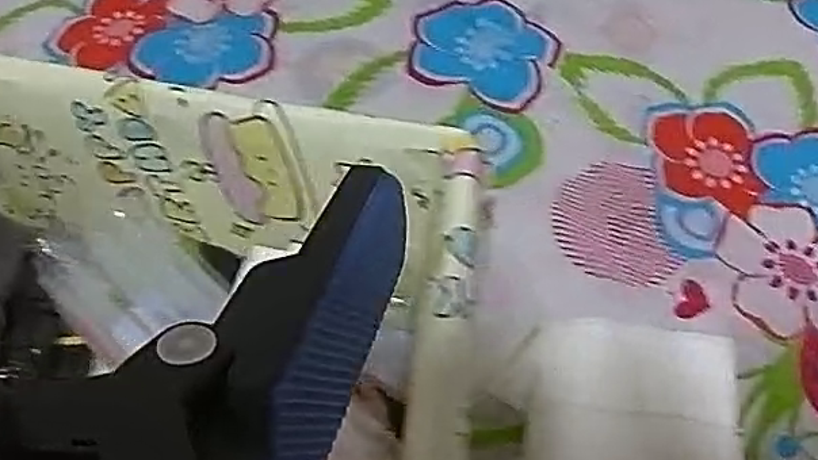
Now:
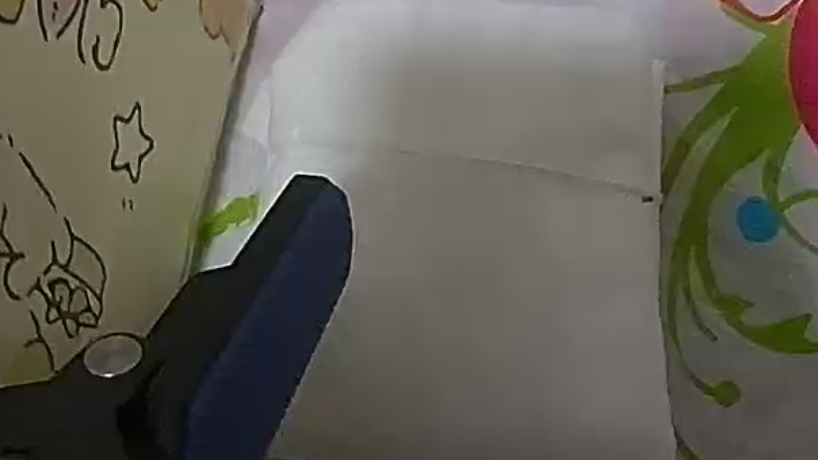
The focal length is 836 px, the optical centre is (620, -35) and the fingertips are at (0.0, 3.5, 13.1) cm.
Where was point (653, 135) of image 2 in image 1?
[733, 401]
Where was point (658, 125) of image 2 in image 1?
[735, 396]
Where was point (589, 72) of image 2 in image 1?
[702, 368]
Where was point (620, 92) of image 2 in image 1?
[718, 378]
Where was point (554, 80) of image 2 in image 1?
[689, 373]
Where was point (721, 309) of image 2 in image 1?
out of view
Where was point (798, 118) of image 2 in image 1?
[804, 393]
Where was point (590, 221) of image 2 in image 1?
[714, 445]
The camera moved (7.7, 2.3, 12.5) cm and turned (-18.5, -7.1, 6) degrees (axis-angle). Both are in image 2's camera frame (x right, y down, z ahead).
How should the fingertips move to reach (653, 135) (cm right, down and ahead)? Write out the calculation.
Match in image 1: (733, 401)
Lens distortion: too large to triangulate
Depth by eye ≈ 14.9 cm
Right of the camera = (x - centre x) · depth / focal length = (653 - 620) · 14.9 / 836 = 0.6 cm
Down from the camera = (y - centre y) · depth / focal length = (135 - (-35)) · 14.9 / 836 = 3.0 cm
Offset = (right, down, depth) - fingertips = (0.6, 3.0, 14.9) - (0.0, 3.5, 13.1) = (0.6, -0.5, 1.8) cm
Would closing now pinch that exact spot? no
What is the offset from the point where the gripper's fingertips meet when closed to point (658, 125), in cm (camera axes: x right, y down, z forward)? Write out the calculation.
Match in image 1: (735, 396)
Lens distortion: too large to triangulate
Depth by eye ≈ 15.1 cm
Right of the camera = (x - centre x) · depth / focal length = (658 - 620) · 15.1 / 836 = 0.7 cm
Down from the camera = (y - centre y) · depth / focal length = (125 - (-35)) · 15.1 / 836 = 2.9 cm
Offset = (right, down, depth) - fingertips = (0.7, 2.9, 15.1) - (0.0, 3.5, 13.1) = (0.7, -0.6, 2.0) cm
Would closing now pinch that exact spot? no
